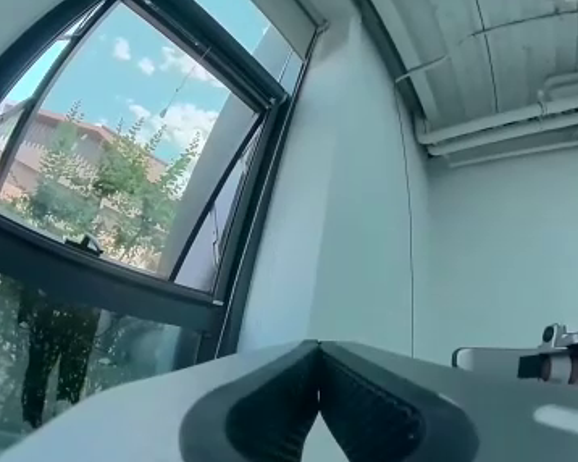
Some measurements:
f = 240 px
Between the surface at (483, 291) and the surface at (388, 184), the lens is nearest to the surface at (388, 184).
Comparing how far the surface at (452, 191) and the surface at (221, 309) are from the camera, the farther is the surface at (452, 191).
Looking at the surface at (428, 113) and the surface at (196, 348), the one further back is the surface at (428, 113).
